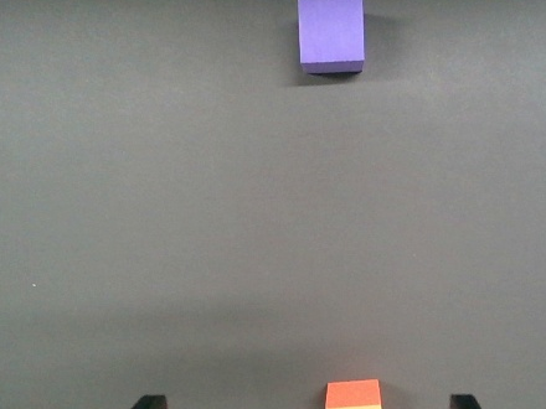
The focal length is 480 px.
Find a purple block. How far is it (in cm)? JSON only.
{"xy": [331, 20], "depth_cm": 45.2}
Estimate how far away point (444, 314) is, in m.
0.551
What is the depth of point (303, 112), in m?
0.518
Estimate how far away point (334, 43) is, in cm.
45.6
